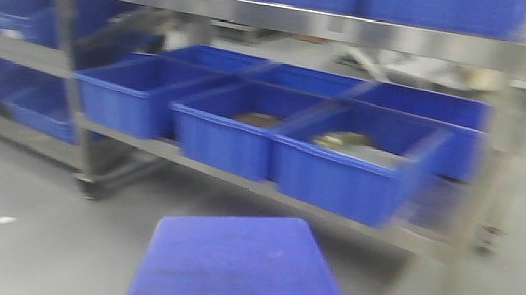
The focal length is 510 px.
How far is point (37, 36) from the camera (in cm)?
186.9
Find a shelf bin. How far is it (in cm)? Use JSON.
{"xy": [365, 192], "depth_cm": 122.9}
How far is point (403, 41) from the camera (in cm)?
111.5
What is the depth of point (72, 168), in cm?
235.2
